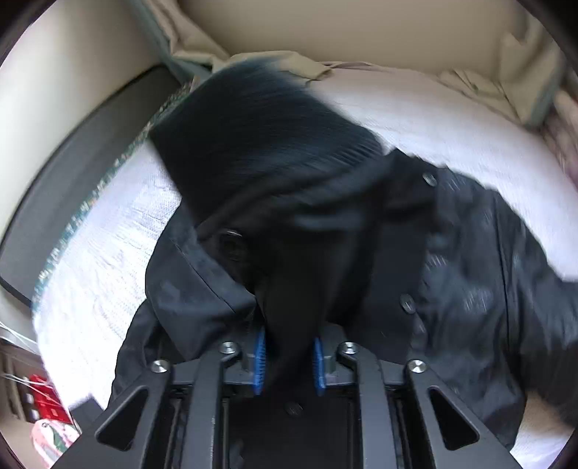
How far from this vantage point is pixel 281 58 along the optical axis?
0.558 m

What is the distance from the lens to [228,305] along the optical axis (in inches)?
7.76

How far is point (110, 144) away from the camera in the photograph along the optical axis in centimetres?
61.3

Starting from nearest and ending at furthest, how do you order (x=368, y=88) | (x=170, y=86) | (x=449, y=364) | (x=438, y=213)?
(x=449, y=364) → (x=438, y=213) → (x=368, y=88) → (x=170, y=86)

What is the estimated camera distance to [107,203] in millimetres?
505

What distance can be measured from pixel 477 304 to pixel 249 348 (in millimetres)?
206

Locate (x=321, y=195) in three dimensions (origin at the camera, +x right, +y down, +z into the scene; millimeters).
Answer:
(9, -11, 63)

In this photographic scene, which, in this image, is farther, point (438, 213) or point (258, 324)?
point (438, 213)

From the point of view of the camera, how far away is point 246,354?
7.6cm

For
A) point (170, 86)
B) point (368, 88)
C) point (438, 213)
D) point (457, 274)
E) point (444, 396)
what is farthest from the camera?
point (170, 86)

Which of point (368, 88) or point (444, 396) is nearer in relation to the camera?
point (444, 396)

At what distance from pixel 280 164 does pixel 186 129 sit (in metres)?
0.034

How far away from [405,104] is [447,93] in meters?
0.189

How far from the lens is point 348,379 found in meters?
0.066

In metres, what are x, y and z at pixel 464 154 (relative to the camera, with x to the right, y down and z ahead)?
(0.300, -0.143, 0.290)

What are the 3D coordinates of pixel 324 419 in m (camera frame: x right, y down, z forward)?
(0.031, 0.155, 0.146)

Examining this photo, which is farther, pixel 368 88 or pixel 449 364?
pixel 368 88

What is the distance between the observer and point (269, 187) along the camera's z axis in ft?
0.207

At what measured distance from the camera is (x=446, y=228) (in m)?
0.213

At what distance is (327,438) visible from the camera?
0.439 ft

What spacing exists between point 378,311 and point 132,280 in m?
0.362

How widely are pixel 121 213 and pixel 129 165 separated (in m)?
0.269

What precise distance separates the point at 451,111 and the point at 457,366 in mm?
508
